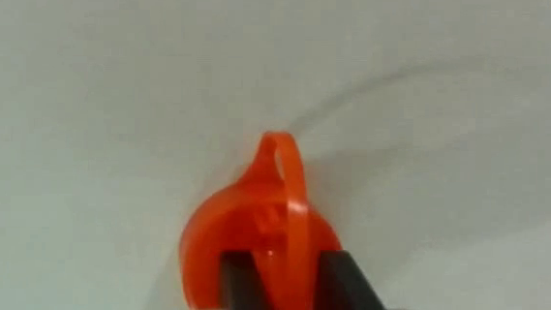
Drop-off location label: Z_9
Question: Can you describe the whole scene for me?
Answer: A bright orange, rounded object with a looped strip is at the bottom of the view, with dark gripper fingers close to it. The background is a plain, pale surface with soft shadows, and the picture is somewhat blurry.

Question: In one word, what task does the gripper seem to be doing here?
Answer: Grasping

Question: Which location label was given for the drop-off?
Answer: The drop-off location label is Z_9.

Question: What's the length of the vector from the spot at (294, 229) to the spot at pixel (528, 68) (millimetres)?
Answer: 73 millimetres

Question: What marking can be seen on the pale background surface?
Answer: A soft, curved shadow

